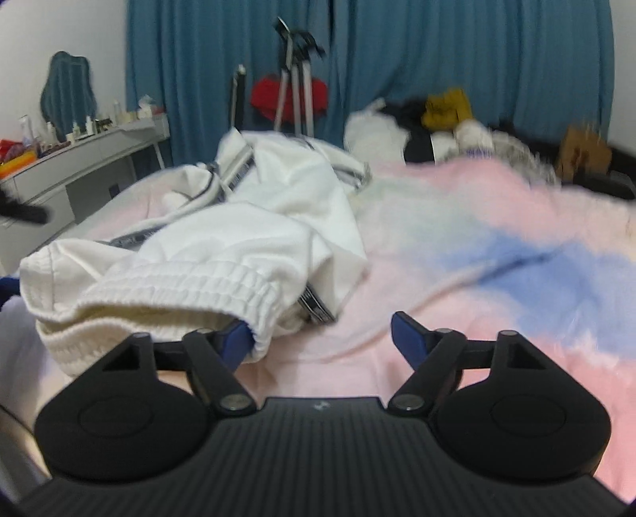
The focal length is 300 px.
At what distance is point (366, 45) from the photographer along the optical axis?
1234 millimetres

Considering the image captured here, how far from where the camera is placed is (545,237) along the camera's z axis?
354mm

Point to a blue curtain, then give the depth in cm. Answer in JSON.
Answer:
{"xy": [497, 51], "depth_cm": 106.5}

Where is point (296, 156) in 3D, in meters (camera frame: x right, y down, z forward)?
(-0.042, -0.152, 0.466)

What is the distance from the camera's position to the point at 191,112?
1589mm

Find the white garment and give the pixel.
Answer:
(223,243)

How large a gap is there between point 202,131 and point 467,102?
4.926ft

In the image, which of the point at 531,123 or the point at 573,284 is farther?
the point at 531,123

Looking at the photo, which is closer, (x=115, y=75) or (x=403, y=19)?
(x=403, y=19)

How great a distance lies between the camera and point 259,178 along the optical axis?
1.519 feet

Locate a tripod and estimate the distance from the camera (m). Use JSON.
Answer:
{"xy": [294, 91], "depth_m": 1.309}

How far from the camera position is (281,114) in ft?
4.193

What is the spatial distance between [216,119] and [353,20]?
3.200ft

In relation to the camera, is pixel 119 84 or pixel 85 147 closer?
pixel 85 147

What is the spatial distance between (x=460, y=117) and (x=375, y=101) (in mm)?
525

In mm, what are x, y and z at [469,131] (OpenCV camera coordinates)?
(543, -436, 932)

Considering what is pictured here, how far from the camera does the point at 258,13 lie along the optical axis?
1224 millimetres

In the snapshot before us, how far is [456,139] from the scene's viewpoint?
984 millimetres

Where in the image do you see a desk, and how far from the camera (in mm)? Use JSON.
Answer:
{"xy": [99, 147], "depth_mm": 1074}

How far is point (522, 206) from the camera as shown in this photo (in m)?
0.416

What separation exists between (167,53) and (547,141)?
234.9cm
